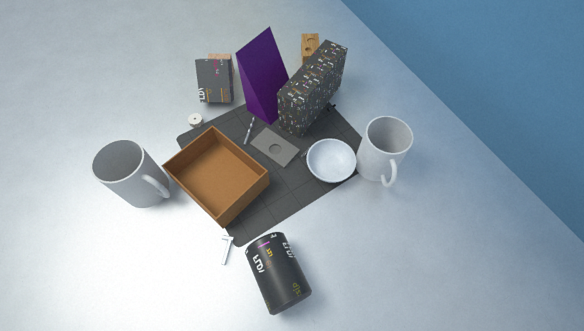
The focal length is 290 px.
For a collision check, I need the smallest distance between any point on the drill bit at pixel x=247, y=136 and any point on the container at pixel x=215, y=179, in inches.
1

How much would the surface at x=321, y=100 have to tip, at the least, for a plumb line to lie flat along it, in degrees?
0

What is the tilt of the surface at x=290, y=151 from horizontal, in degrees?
0

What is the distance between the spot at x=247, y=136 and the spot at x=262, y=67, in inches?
6

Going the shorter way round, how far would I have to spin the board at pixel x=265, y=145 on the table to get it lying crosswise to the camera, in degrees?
39

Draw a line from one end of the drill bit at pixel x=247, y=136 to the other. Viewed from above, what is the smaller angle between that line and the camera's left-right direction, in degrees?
77

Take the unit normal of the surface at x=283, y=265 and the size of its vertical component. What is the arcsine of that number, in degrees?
72

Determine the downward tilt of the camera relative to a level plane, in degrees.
61

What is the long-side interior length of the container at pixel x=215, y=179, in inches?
6

